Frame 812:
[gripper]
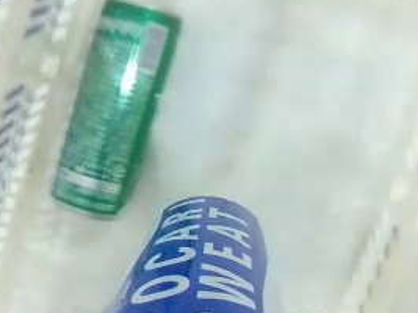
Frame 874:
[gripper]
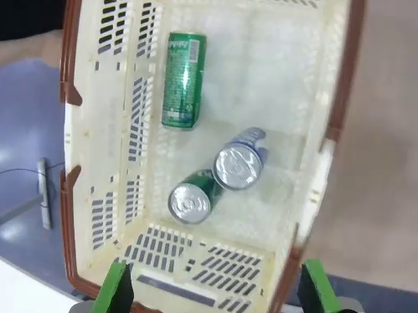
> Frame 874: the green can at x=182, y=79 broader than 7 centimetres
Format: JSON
{"estimate": false}
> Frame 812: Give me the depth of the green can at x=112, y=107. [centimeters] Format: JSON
{"estimate_cm": 32.3}
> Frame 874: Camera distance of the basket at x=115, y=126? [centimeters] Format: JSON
{"estimate_cm": 36.3}
